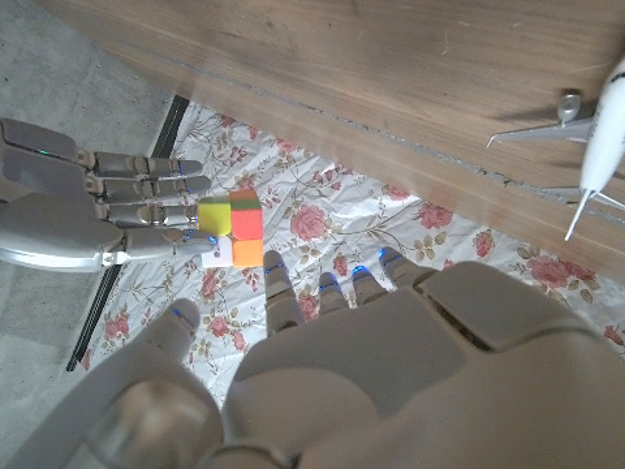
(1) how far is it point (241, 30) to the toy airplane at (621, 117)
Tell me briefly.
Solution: I'd say 28.3 centimeters.
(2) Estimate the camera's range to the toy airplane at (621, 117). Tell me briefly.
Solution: It's roughly 12.3 centimeters from the lens.
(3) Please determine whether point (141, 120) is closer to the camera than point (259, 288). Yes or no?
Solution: No
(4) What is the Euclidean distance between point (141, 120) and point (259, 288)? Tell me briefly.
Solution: Around 58.6 centimeters.
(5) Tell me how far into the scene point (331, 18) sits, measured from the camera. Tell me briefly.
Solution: Looks like 19.9 centimeters.
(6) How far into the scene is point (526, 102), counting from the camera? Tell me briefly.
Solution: It's roughly 17.9 centimeters from the lens.
